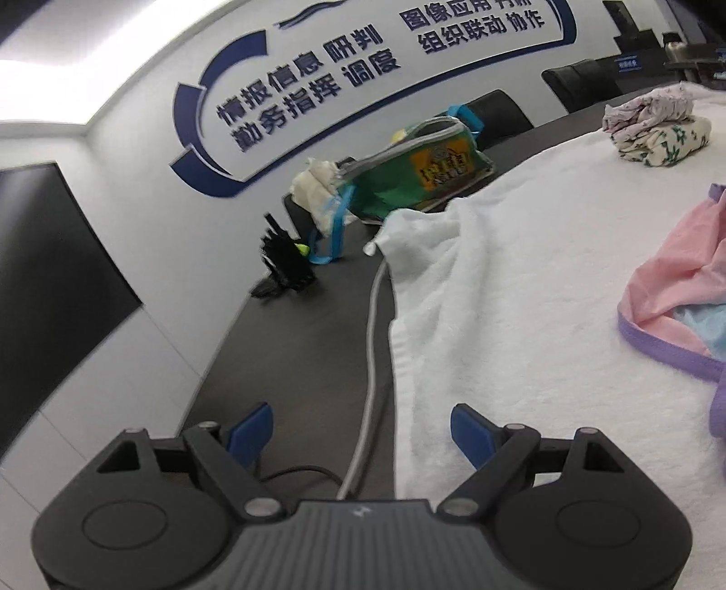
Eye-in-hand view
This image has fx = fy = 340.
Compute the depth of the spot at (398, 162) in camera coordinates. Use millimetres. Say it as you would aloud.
Five hundred ninety-one millimetres
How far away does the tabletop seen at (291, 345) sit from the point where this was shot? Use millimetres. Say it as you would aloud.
Four hundred thirty-seven millimetres
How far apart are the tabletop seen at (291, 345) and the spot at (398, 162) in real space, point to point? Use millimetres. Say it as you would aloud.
Four hundred seven millimetres
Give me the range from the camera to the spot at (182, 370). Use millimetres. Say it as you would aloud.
Two thousand one hundred twelve millimetres
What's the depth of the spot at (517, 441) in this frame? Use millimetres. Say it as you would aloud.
Eighty-six millimetres
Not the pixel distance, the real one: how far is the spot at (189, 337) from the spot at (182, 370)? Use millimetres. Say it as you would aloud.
Two hundred ninety-four millimetres
